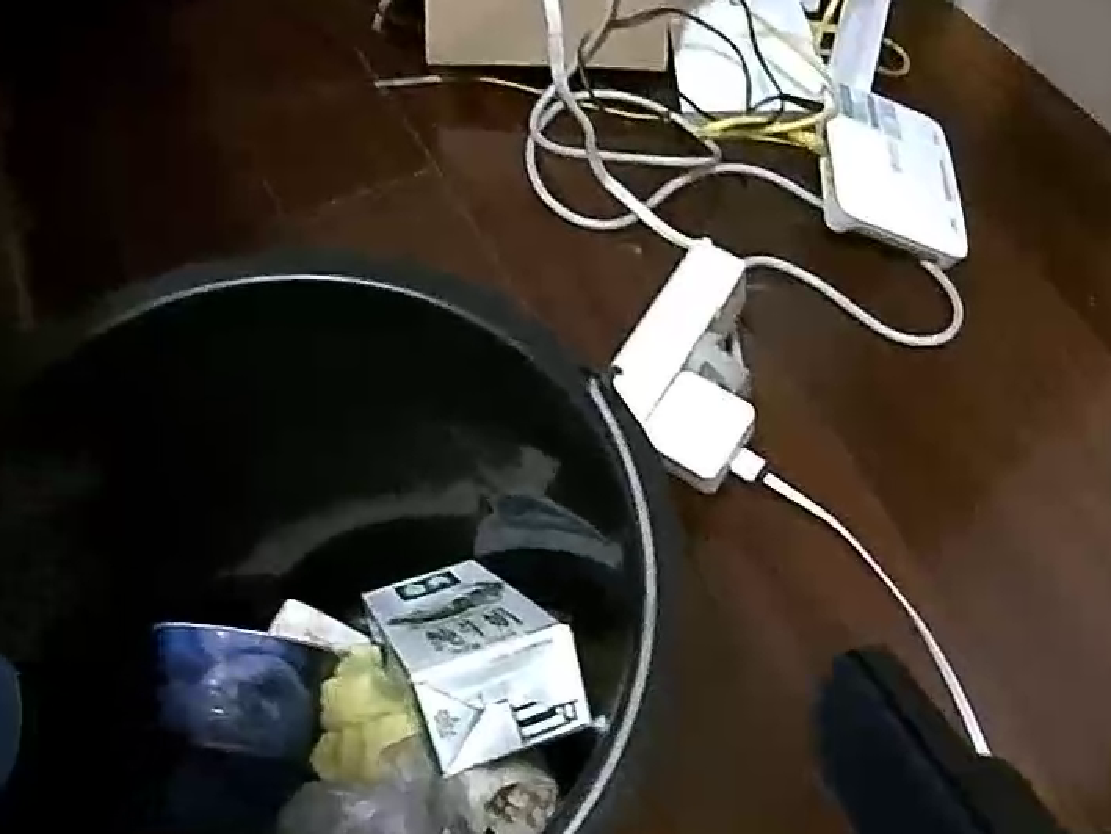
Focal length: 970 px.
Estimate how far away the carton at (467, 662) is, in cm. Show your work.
Actual size ~ 5.2 cm
Edges: (413, 684), (566, 625)
Size in the image = sqrt((566 - 413)**2 + (684 - 625)**2) = 164 px
Depth = focal length * actual size / size in the image = 970 * 5.2 / 164 = 30.8 cm
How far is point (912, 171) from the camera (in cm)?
61.8
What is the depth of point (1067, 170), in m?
0.60
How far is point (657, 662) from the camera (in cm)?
22.7
